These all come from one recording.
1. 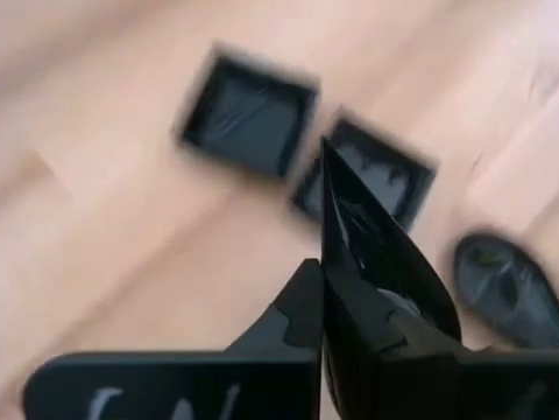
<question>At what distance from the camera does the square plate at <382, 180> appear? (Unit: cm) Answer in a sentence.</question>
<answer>Relative to the camera, the square plate at <382, 180> sits at a depth of 20.2 cm.</answer>
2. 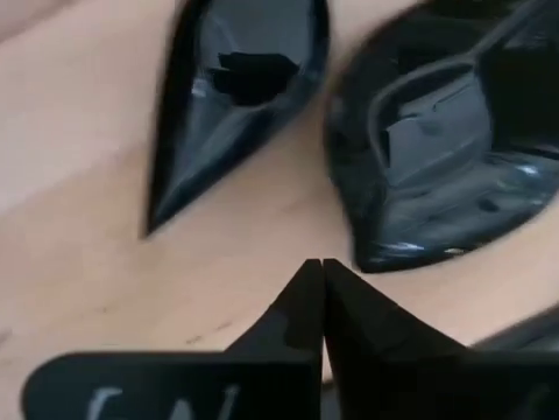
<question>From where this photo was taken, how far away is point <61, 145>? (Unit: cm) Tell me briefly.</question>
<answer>The depth of point <61, 145> is 13.3 cm.</answer>
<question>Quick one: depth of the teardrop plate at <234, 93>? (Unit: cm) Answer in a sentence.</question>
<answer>In this image, the depth of the teardrop plate at <234, 93> is roughly 11.5 cm.</answer>
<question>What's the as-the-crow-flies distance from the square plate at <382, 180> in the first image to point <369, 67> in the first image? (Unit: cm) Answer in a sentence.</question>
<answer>The segment joining the square plate at <382, 180> in the first image and point <369, 67> in the first image has a length of 7.5 cm.</answer>
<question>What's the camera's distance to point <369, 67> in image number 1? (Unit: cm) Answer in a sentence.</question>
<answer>Along the camera's viewing axis, point <369, 67> in image number 1 is 22.8 cm out.</answer>
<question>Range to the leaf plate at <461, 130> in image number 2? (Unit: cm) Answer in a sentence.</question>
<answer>Along the camera's viewing axis, the leaf plate at <461, 130> in image number 2 is 12.0 cm out.</answer>
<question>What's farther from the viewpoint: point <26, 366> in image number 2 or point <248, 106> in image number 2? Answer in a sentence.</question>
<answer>Comparing point <248, 106> in image number 2 and point <26, 366> in image number 2, the more distant object is point <26, 366> in image number 2.</answer>
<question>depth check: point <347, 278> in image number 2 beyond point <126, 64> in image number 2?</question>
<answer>no</answer>
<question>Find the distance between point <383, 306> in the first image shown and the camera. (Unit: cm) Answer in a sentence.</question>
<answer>The camera sees point <383, 306> in the first image shown at a depth of 7.3 cm.</answer>
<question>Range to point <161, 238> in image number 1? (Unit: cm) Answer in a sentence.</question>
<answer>From where the picture was taken, point <161, 238> in image number 1 is about 18.9 cm away.</answer>
